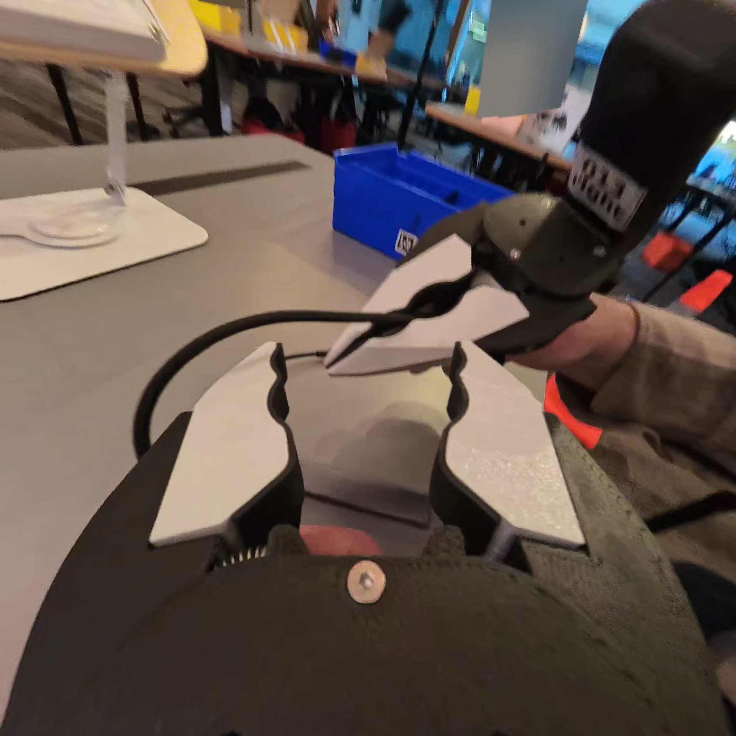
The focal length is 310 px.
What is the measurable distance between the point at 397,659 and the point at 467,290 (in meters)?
0.165

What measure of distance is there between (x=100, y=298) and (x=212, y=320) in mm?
97

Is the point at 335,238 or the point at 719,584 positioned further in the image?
the point at 335,238

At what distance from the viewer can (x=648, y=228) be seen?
0.153m

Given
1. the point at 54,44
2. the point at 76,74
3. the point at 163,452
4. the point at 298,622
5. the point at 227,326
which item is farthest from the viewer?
the point at 76,74

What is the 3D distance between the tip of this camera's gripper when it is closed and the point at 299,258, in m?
0.320

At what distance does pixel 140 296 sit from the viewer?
0.298 metres

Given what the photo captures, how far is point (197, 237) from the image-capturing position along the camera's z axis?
15.11 inches

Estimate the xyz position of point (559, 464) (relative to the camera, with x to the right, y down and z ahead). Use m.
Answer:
(0.045, 0.023, 0.073)

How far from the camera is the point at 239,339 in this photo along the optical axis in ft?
0.962

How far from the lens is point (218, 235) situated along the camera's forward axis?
1.335ft

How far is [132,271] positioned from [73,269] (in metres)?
0.045

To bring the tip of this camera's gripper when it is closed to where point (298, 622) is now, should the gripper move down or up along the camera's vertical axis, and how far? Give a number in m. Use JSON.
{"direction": "down", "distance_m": 0.047}

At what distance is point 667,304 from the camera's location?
107.90 inches

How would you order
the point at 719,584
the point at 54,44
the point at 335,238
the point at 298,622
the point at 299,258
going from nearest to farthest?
the point at 298,622 < the point at 54,44 < the point at 719,584 < the point at 299,258 < the point at 335,238

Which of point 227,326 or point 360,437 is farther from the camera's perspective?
point 360,437

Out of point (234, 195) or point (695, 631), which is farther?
point (234, 195)

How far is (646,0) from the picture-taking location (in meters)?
0.097

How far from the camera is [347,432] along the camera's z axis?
25.3 cm

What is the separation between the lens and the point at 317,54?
2.507 metres

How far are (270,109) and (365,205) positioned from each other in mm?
2752

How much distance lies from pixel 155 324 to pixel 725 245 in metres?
5.403

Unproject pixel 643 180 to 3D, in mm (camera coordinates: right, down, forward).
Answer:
(112, -76, 125)

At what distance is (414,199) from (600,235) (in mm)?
294

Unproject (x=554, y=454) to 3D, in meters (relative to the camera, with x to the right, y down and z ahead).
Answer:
(0.045, 0.021, 0.075)

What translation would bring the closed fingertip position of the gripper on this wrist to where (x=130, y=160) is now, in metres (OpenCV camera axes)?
(-0.375, -0.317, 0.345)

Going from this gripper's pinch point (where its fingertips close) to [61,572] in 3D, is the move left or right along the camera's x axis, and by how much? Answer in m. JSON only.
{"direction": "left", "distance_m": 0.054}
